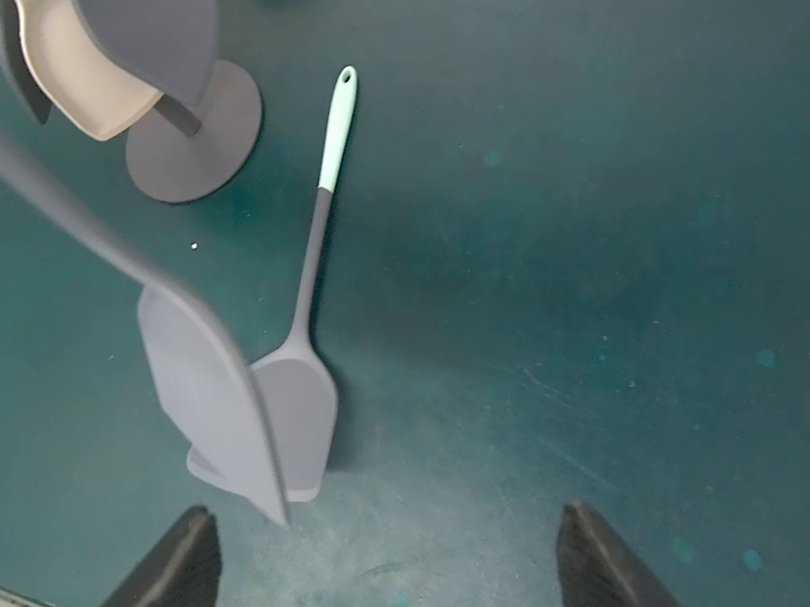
Q: wrist view, how much up or down to line the jaws with the beige spoon at (83,82)? [cm]
A: 1.7 cm up in the wrist view.
Q: What's the along-axis gap between the gripper tips and the beige spoon at (83,82)? [cm]
A: That'd be 29.9 cm.
Q: Need the left-right offset of the beige spoon at (83,82) wrt the fingertips. [cm]
A: Approximately 20.5 cm left.
